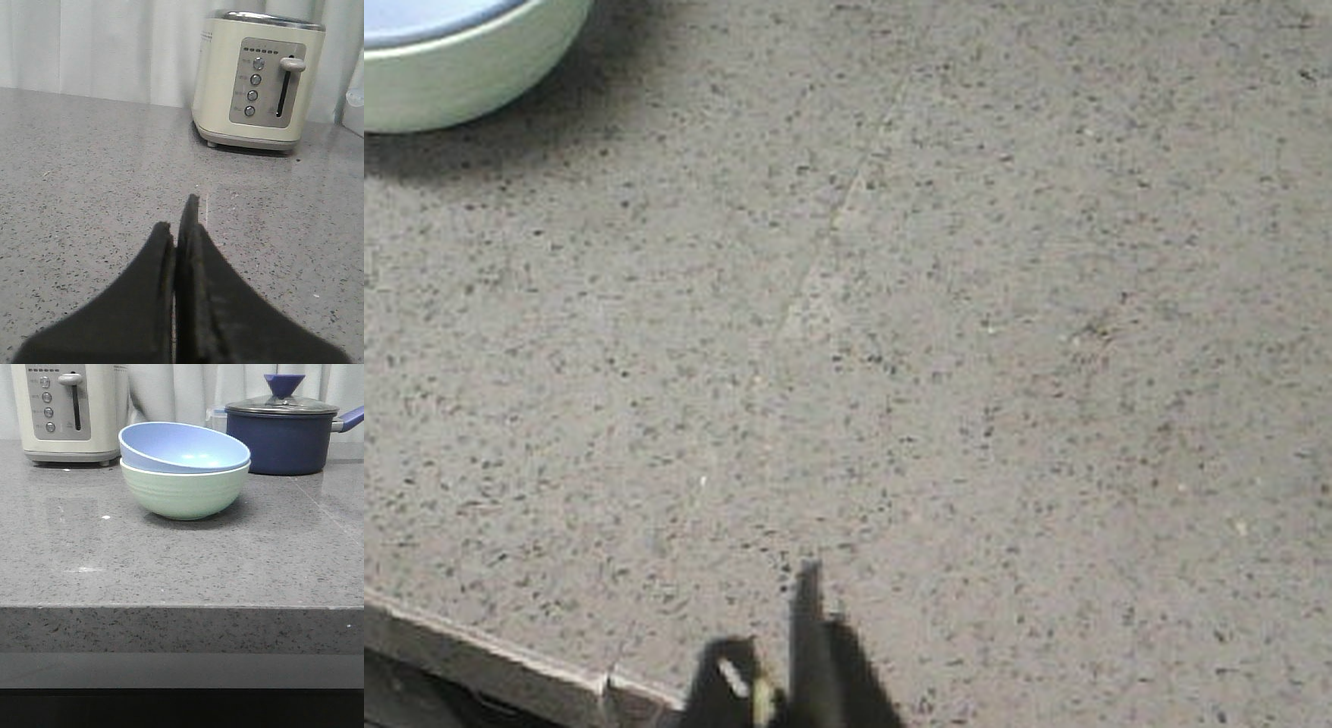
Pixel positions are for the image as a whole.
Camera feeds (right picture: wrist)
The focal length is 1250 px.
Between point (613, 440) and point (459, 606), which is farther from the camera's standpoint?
point (613, 440)

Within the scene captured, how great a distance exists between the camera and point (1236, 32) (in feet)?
1.392

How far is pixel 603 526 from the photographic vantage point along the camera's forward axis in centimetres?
31.0

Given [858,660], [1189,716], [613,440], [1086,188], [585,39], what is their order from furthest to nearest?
[585,39] → [1086,188] → [613,440] → [1189,716] → [858,660]

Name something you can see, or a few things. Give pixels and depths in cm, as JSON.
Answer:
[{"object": "green bowl", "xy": [434, 70], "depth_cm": 33.9}]

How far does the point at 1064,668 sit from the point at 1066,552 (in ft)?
0.098

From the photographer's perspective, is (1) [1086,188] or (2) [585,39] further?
(2) [585,39]

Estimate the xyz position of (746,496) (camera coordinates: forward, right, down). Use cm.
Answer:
(31.7, -2.6, 3.4)

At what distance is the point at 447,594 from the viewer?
0.977ft

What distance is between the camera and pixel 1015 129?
0.396 meters

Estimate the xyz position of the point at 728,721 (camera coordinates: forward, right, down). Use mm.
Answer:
(94, -9, 27)

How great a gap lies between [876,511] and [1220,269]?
127mm

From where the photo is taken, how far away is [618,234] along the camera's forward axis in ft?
1.200

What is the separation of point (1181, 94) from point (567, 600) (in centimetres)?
24.8

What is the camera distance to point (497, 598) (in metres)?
0.298

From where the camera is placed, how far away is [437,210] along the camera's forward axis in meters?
0.369

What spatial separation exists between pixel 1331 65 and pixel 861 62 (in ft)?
0.492

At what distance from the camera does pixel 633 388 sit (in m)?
0.334
